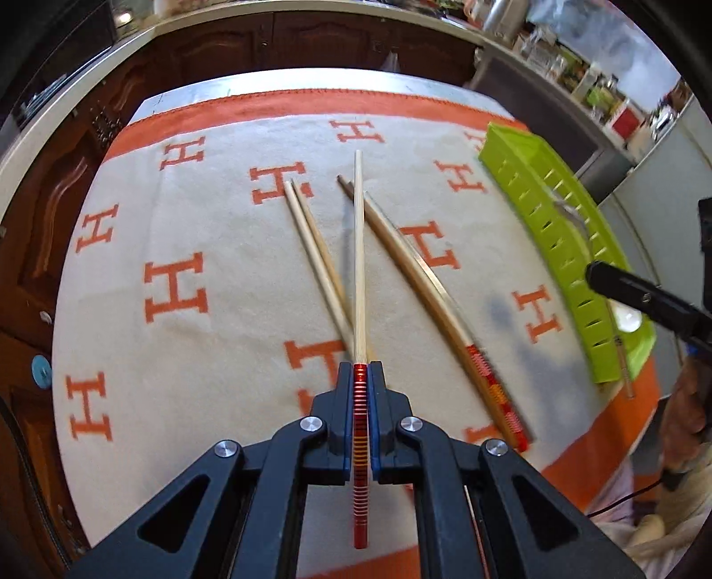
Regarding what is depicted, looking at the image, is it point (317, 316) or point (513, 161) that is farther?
point (513, 161)

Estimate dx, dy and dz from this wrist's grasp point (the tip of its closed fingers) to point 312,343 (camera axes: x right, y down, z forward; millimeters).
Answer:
(-23, -12, 21)

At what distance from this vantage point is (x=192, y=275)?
0.153 meters

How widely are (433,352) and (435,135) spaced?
0.250 m

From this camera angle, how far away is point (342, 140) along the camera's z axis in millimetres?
227

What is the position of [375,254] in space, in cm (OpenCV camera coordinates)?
(1.4, -3.2, 18.2)

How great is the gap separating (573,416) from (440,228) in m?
0.199

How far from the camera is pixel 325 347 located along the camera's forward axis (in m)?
0.152

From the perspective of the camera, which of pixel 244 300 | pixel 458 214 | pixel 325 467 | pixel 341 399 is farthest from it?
pixel 458 214

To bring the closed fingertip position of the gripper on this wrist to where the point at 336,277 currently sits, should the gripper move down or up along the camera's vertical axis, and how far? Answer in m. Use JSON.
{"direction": "up", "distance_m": 0.050}

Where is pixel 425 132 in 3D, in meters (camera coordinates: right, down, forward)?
(0.081, -0.193, 0.262)

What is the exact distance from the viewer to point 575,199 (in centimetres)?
23.8

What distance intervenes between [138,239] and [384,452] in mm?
210

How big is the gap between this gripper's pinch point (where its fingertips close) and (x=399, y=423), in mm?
54

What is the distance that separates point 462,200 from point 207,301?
22.1 cm

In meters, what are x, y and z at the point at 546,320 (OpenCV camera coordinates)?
(0.163, 0.016, 0.190)

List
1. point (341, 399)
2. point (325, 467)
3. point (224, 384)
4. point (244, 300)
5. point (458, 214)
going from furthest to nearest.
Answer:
point (458, 214) → point (244, 300) → point (224, 384) → point (341, 399) → point (325, 467)

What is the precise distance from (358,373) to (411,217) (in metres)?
0.137

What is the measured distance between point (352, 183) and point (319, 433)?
0.182 metres

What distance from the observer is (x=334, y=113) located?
0.813ft

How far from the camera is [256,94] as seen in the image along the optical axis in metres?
0.249

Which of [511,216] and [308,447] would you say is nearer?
[308,447]

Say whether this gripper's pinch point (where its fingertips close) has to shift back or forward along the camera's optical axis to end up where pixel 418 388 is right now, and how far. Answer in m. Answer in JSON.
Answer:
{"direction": "forward", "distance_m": 0.021}

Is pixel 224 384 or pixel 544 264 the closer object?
pixel 224 384

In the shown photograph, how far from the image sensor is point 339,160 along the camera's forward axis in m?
0.215

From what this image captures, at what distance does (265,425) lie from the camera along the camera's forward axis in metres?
0.129

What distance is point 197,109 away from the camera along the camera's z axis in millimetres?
225
